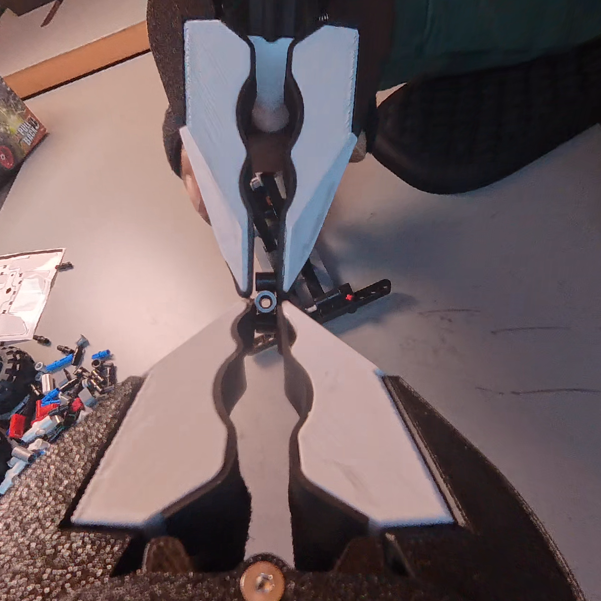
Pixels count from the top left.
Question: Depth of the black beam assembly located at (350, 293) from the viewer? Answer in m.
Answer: About 0.245 m

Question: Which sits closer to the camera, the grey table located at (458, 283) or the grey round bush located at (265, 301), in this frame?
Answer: The grey round bush

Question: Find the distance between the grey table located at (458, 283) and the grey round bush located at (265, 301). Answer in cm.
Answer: About 15.7 cm

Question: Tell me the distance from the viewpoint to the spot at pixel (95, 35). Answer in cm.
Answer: About 57.7 cm

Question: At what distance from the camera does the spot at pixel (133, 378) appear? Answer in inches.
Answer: About 3.6 in

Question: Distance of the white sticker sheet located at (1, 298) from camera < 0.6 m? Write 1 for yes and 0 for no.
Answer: 1

